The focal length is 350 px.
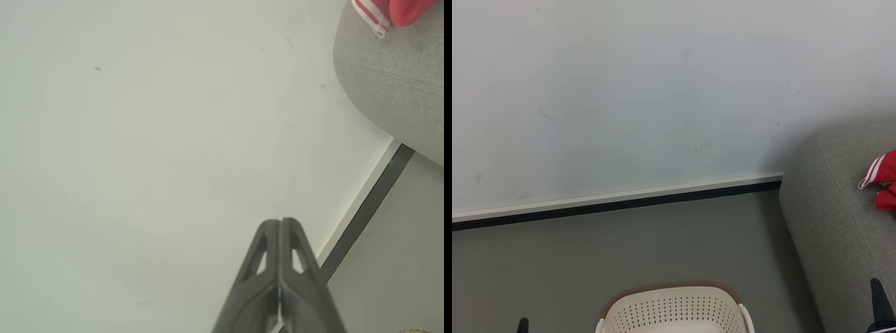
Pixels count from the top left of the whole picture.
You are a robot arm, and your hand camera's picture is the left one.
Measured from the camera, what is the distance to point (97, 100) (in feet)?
1.904

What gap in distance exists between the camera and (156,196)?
2.066 ft

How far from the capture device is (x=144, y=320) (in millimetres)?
699

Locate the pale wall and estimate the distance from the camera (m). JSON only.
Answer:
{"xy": [53, 115], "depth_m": 0.581}

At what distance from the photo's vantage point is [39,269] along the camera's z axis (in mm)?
648

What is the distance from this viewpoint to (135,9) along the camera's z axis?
1.807ft

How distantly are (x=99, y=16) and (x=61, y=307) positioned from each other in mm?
500

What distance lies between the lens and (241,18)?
564mm

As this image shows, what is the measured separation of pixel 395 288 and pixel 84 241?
1.790ft

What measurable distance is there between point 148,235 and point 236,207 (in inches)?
6.45

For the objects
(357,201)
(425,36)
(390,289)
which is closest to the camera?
(425,36)

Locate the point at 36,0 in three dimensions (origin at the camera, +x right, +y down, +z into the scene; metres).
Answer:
(-0.238, -0.213, 0.539)

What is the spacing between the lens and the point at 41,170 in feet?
1.973

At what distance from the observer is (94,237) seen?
640mm

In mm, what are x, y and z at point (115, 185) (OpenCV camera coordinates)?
(-171, 34, 618)

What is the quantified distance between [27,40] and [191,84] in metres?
0.220

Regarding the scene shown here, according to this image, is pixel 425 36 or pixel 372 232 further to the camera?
pixel 372 232
